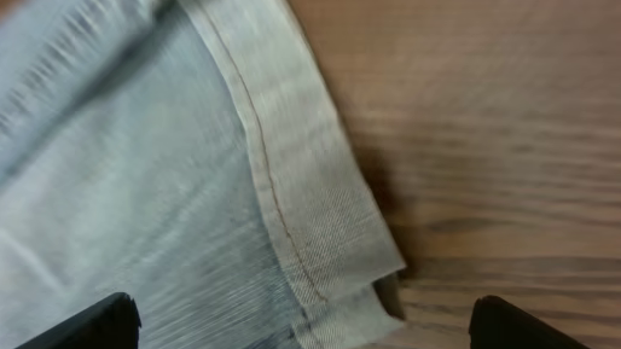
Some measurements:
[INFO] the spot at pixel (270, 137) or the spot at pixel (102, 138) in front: spot at pixel (270, 137)
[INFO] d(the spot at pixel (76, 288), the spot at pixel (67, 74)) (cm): 10.7
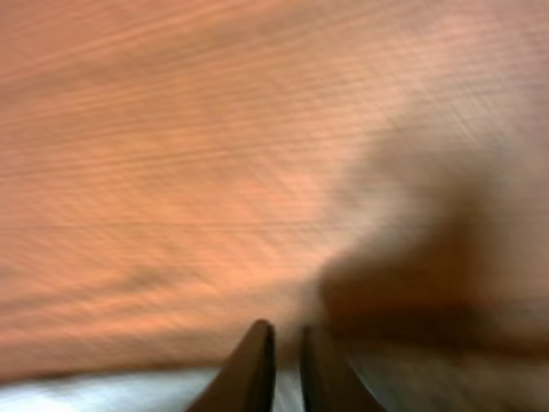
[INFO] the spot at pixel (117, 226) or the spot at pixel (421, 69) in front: spot at pixel (421, 69)
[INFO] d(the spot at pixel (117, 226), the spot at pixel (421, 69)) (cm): 13.4
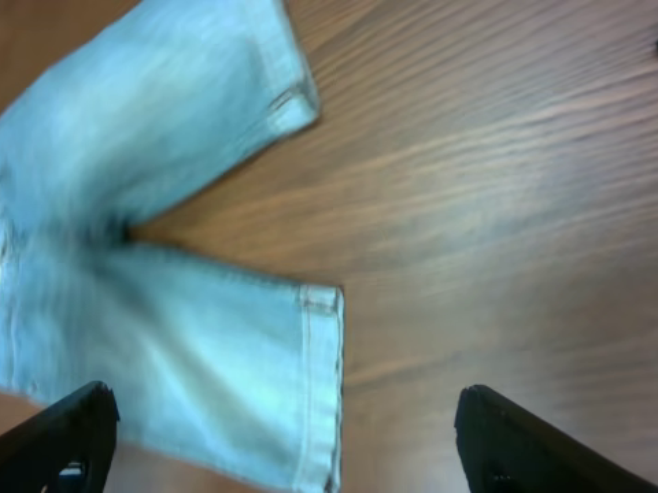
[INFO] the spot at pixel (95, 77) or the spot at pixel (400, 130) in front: spot at pixel (400, 130)
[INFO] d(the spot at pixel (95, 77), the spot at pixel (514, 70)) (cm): 44.3
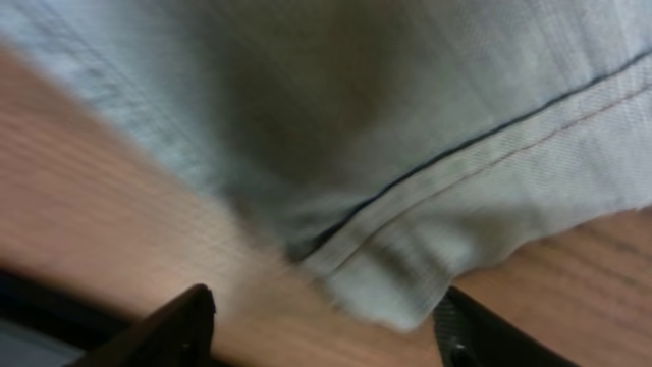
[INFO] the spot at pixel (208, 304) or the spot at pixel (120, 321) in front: spot at pixel (208, 304)
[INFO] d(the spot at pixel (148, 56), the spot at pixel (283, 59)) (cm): 3.2
